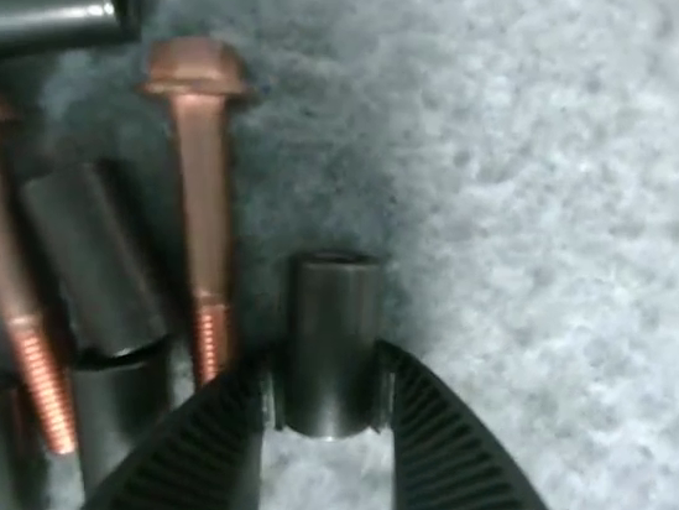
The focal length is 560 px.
Report the point-to-point distance between the copper bolt near <200, 193> and the point at <308, 370>. Answer in m. Roughly is fine. Digits only. -> 0.04
Checking: how far is the copper bolt near <200, 193> from my camera right now, in m? Roughly is fine. Digits only. -> 0.11
Determine the distance from the point at <213, 327> to the point at <88, 180>. Answer in m. Roughly is fine. Digits only. -> 0.04
The point at <568, 290> — depth, in m? Roughly is fine. Digits only. -> 0.12
